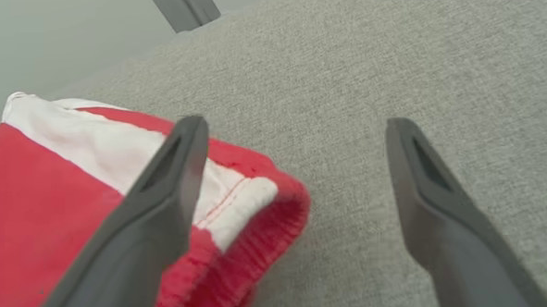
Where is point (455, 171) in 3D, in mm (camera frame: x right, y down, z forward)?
(62, 6, 157)

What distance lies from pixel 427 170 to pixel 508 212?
6.6 cm

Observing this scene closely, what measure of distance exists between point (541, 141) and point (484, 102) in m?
0.026

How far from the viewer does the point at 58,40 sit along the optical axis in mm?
647

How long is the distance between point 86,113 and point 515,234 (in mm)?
220

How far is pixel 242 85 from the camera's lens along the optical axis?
0.246 m

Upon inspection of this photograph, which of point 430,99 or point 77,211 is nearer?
point 430,99

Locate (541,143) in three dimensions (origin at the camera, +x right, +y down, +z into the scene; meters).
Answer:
(0.088, -0.003, 0.150)

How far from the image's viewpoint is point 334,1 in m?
0.272

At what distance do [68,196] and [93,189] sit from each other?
1.3cm

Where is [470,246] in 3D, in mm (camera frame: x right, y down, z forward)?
(31, 15, 75)

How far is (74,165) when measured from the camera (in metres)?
0.236

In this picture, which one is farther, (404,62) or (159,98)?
(159,98)

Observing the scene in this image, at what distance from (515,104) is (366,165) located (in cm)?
5.8

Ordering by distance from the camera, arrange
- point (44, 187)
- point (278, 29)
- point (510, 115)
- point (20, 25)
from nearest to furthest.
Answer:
point (510, 115) → point (44, 187) → point (278, 29) → point (20, 25)

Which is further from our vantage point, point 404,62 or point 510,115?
point 404,62

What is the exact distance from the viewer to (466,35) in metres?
0.196

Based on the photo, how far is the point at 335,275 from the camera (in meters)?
0.153

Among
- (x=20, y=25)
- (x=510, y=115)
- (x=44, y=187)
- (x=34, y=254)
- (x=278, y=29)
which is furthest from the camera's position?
(x=20, y=25)

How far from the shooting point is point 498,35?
18.8 centimetres

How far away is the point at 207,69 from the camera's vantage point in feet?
0.915

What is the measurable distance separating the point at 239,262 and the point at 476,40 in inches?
5.34

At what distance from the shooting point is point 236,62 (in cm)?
26.9
